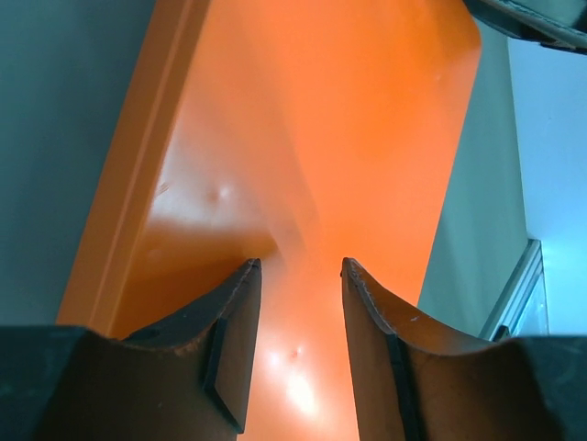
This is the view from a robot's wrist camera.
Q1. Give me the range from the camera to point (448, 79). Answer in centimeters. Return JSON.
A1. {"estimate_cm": 23.9}

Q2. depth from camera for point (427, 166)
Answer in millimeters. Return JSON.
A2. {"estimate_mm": 236}

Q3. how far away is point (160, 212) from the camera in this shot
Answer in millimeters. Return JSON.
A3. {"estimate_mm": 119}

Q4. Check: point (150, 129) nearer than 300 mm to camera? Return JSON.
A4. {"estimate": true}

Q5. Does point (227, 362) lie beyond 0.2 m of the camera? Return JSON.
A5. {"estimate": false}

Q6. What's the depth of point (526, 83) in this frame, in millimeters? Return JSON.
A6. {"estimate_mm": 535}

